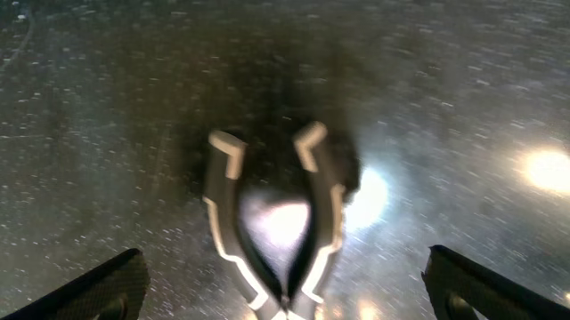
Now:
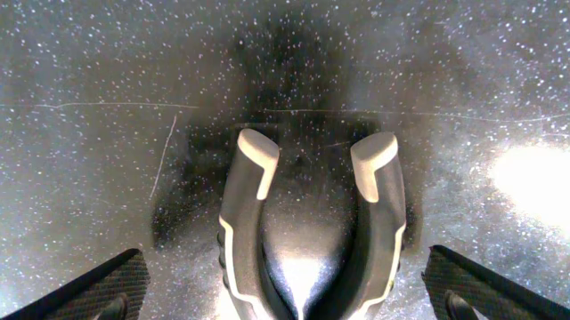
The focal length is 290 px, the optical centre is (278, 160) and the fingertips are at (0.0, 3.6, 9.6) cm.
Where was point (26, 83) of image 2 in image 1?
[58, 117]
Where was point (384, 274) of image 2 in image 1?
[329, 225]
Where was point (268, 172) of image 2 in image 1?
[235, 158]
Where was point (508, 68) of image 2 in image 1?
[396, 67]
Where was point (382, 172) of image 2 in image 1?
[315, 150]
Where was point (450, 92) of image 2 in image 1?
[360, 89]
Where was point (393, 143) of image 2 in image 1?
[321, 128]
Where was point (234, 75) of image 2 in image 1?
[205, 95]
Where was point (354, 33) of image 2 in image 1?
[284, 56]
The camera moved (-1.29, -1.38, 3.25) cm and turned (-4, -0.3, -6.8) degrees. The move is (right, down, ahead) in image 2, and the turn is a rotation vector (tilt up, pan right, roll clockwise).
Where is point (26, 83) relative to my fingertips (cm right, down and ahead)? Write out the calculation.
In image 1: (58, 117)
Lens distortion: small
With the camera's turn undone = (58, 117) rotated by (4, 0.3, 6.8) degrees = (65, 70)
Parallax in x = 65 − 26 = 39 px
Pixels from centre = 65 − 278 = -213 px
Depth = (focal length × move right − pixels from centre × move ahead) / parallax = (290 × (-1.29) − (-213) × 3.25) / 39 = (-374.1 − (-692.25)) / 39 = 318.15 / 39 = 8.2 cm
Right of the camera = (x − centre x) × depth / focal length = (26 − 278) × 8.2 / 290 = -7.1 cm
Down from the camera = (y − centre y) × depth / focal length = (83 − 160) × 8.2 / 290 = -2.2 cm
From the fingertips = (right, down, depth) − fingertips = (-7.1, -2.2, 8.2) − (0.0, 3.6, 9.6) = (-7.1, -5.8, -1.4) cm
Is that point where the fingertips would close? no
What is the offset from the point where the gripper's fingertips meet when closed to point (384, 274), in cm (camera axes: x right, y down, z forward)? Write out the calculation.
In image 1: (329, 225)
Lens distortion: small
With the camera's turn undone = (329, 225) rotated by (4, 0.3, 6.8) degrees = (323, 210)
Parallax in y = 210 − 274 = -64 px
Pixels from centre = 210 − 160 = 50 px
Depth = (focal length × move down − pixels from centre × move ahead) / parallax = (290 × (-1.38) − 50 × 3.25) / (-64) = (-400.2 − 162.5) / (-64) = -562.7 / (-64) = 8.8 cm
Right of the camera = (x − centre x) × depth / focal length = (384 − 278) × 8.8 / 290 = 3.2 cm
Down from the camera = (y − centre y) × depth / focal length = (274 − 160) × 8.8 / 290 = 3.5 cm
From the fingertips = (right, down, depth) − fingertips = (3.2, 3.5, 8.8) − (0.0, 3.6, 9.6) = (3.2, -0.1, -0.8) cm
Is that point where the fingertips would close? maybe
